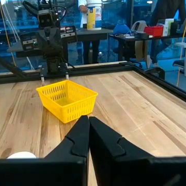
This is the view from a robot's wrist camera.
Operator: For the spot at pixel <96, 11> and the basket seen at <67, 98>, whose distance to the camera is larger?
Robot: spot at pixel <96, 11>
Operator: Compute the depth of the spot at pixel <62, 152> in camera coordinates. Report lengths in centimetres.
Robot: 6.0
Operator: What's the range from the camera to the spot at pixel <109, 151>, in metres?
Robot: 0.063
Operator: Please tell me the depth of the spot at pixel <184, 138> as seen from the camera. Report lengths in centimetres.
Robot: 35.5
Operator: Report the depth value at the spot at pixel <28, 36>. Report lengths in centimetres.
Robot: 52.7
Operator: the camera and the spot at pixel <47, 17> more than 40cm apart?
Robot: yes
